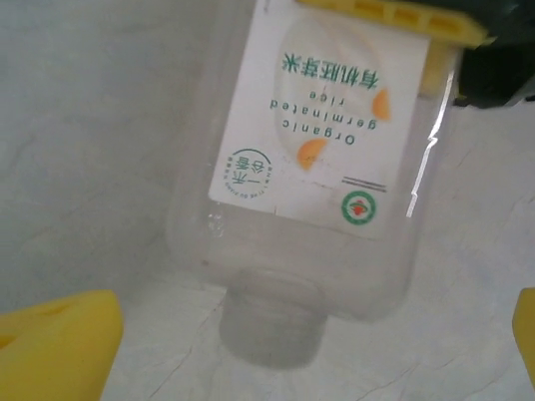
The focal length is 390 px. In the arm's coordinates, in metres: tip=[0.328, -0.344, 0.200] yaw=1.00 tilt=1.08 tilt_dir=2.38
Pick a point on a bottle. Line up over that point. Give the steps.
Bottle: pixel (311, 243)
Spot straight below the gripper: (222, 380)
Gap right in the picture ≈ 0.007 m
Gap up in the picture ≈ 0.027 m
Picture right, in the arm's axes = (cos(yaw), sin(yaw)) = (cos(1.00), sin(1.00)) = (0.540, 0.841)
Picture up, in the arm's axes = (-sin(yaw), cos(yaw)) = (-0.841, 0.540)
Move = gap right * picture right + gap up * picture up = 0.007 * (0.540, 0.841) + 0.027 * (-0.841, 0.540) = (-0.019, 0.020) m
Target = tip + move = (0.328, -0.344) + (-0.019, 0.020) = (0.309, -0.324) m
Length of the move = sqrt((-0.019)^2 + 0.020^2) = 0.028 m
Lined up to begin with (within 0.02 m)? 0.028 >= 0.02, so no
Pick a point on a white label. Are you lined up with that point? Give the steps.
White label: pixel (315, 134)
Spot straight below the gripper: (222, 380)
Gap right in the picture ≈ 0.002 m
Gap up in the picture ≈ 0.056 m
Picture right, in the arm's axes = (cos(yaw), sin(yaw)) = (cos(1.00), sin(1.00)) = (0.540, 0.841)
Picture up, in the arm's axes = (-sin(yaw), cos(yaw)) = (-0.841, 0.540)
Move = gap right * picture right + gap up * picture up = 0.002 * (0.540, 0.841) + 0.056 * (-0.841, 0.540) = (-0.046, 0.032) m
Target = tip + move = (0.328, -0.344) + (-0.046, 0.032) = (0.282, -0.312) m
Length of the move = sqrt((-0.046)^2 + 0.032^2) = 0.056 m
Lined up (within 0.02 m)? 0.056 >= 0.02, so no
